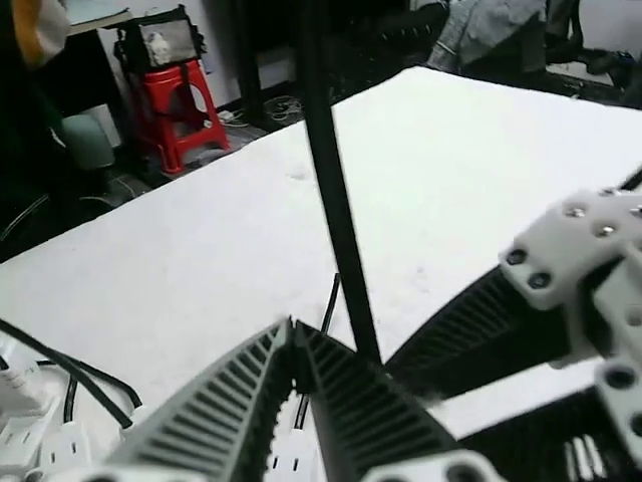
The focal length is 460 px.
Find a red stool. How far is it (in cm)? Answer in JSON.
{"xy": [158, 84], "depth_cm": 151.3}
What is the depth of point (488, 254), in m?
0.368
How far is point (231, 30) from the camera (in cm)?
190.2
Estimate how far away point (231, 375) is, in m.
0.102
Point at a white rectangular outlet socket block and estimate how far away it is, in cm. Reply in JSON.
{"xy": [23, 434], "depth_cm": 27.6}
